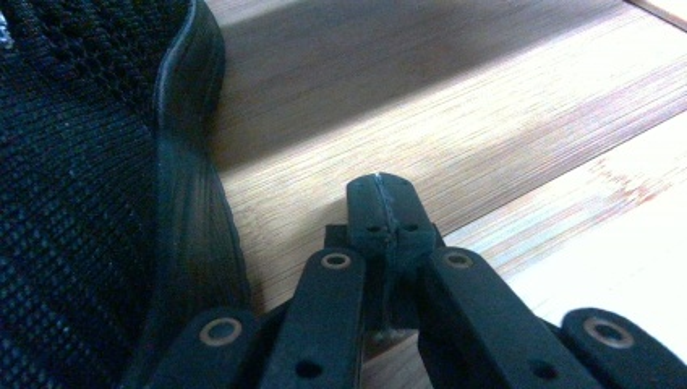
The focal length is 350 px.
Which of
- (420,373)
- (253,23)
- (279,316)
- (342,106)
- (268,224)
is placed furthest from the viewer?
(253,23)

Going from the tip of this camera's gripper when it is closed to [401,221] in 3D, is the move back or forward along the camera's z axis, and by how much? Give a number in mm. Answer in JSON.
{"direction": "back", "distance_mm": 36}

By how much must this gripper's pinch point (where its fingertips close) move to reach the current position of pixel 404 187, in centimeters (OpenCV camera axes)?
(0.5, -0.8, -2.3)

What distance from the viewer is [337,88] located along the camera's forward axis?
5.86 inches

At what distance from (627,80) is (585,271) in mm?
88

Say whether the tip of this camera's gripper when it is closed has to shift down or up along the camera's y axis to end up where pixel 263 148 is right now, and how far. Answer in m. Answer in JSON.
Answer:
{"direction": "up", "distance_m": 0.024}

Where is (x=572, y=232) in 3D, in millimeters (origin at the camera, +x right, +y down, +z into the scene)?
(71, 12, 106)

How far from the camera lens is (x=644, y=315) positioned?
9.4 centimetres

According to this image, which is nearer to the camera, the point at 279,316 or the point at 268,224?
the point at 279,316

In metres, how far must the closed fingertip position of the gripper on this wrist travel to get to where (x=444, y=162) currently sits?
0.033

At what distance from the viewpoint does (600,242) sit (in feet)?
0.347

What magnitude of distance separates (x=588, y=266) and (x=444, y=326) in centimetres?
6.8

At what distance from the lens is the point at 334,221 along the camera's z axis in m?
0.115

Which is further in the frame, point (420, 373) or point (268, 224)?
point (268, 224)

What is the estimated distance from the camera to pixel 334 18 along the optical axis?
177mm

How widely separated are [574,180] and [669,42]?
92 mm

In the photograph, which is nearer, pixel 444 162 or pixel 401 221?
pixel 401 221

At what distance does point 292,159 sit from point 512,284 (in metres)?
0.083

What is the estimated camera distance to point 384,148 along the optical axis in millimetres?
129

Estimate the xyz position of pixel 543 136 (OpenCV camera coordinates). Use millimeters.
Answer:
(73, -21, 127)

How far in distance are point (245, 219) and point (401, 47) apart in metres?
0.105

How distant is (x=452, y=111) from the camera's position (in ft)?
0.449

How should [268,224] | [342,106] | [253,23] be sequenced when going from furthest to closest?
[253,23] → [342,106] → [268,224]

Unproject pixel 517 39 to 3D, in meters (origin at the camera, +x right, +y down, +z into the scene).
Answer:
(0.079, -0.070, 0.157)

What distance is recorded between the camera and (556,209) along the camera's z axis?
0.110 meters

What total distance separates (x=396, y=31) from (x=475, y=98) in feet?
0.181

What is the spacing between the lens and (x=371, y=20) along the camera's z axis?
0.173 metres
